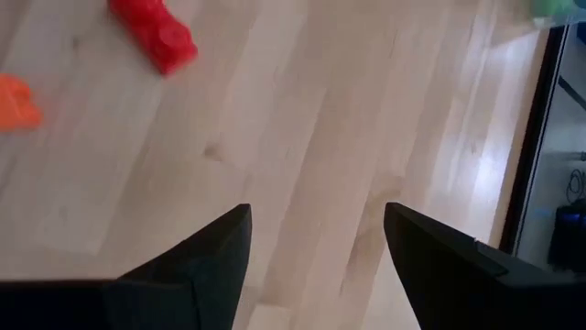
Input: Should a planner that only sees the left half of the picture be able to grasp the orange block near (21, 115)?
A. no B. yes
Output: B. yes
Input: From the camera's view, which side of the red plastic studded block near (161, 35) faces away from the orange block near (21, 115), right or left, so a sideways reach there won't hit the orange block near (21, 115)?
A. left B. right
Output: B. right
